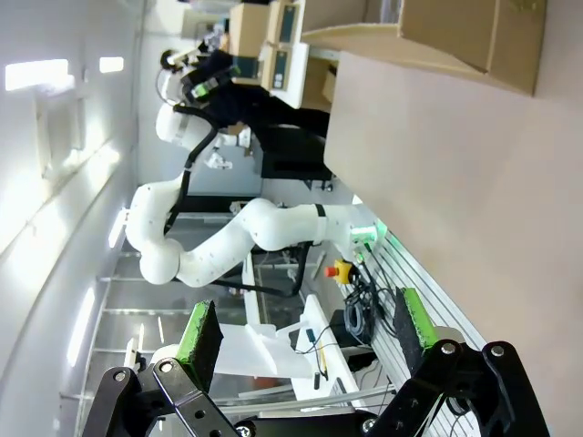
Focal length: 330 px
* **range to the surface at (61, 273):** 258.5 centimeters
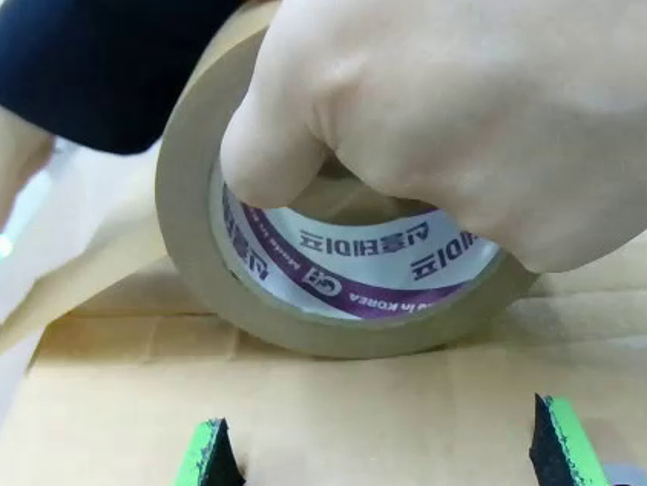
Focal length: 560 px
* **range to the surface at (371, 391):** 28.9 centimeters
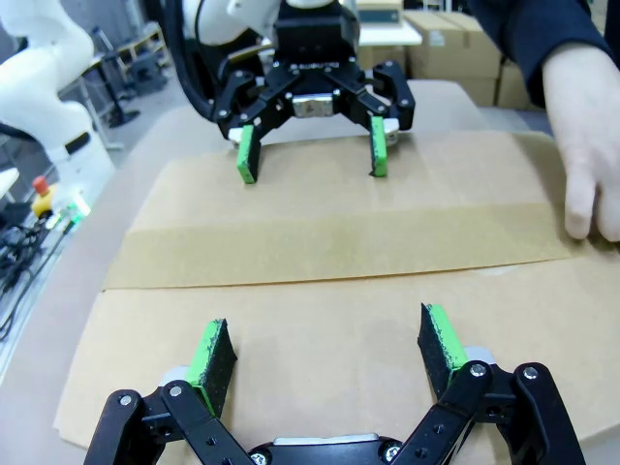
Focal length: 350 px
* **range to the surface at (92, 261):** 37.6 centimeters
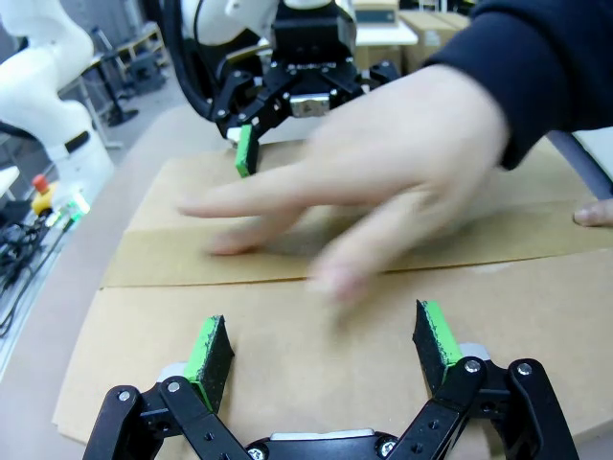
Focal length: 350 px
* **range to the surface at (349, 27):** 25.3 centimeters
